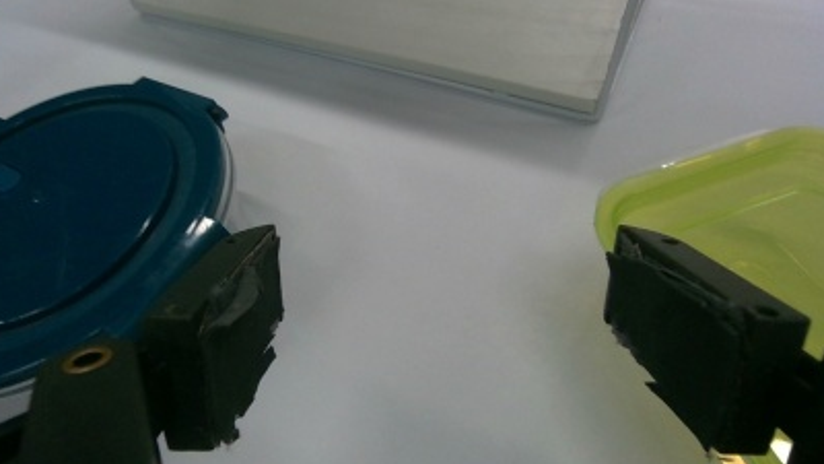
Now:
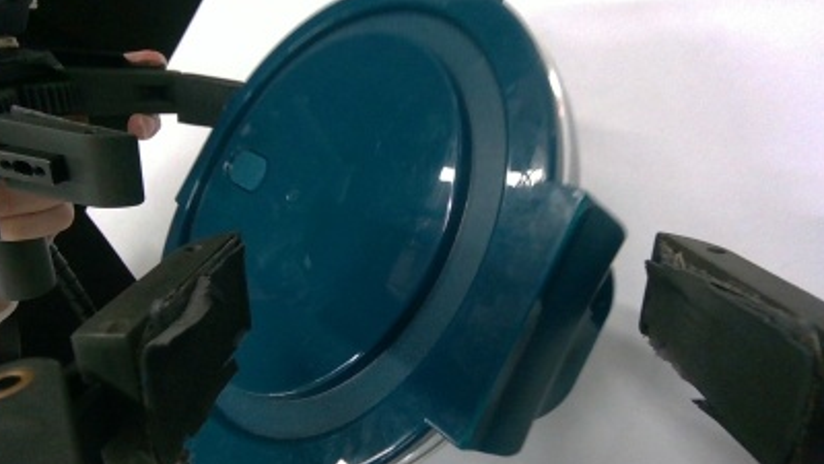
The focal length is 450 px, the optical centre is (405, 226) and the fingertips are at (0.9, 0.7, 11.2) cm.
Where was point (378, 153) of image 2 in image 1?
[112, 188]
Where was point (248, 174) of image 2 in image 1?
out of view
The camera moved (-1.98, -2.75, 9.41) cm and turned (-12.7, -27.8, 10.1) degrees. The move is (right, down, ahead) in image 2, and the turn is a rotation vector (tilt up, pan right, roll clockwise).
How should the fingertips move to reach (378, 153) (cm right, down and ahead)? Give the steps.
Same point in image 1: (112, 188)
Lens distortion: small, but the parallax is too slight for a reliable depth
Estimated depth ≈ 11.2 cm
Right of the camera = (x - centre x) × depth / focal length = (378 - 405) × 11.2 / 450 = -0.7 cm
Down from the camera = (y - centre y) × depth / focal length = (153 - 226) × 11.2 / 450 = -1.8 cm
Offset = (right, down, depth) - fingertips = (-0.7, -1.8, 11.2) - (0.9, 0.7, 11.2) = (-1.6, -2.5, 0.0) cm
Between the fingers? no
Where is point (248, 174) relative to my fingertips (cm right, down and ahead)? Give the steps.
Same point in image 1: out of view, so can't triangulate
Estimated depth ≈ 14.4 cm
Right of the camera = (x - centre x) × depth / focal length = (248 - 405) × 14.4 / 450 = -5.0 cm
Down from the camera = (y - centre y) × depth / focal length = (174 - 226) × 14.4 / 450 = -1.7 cm
Offset = (right, down, depth) - fingertips = (-5.0, -1.7, 14.4) - (0.9, 0.7, 11.2) = (-5.9, -2.4, 3.2) cm
Between the fingers? no
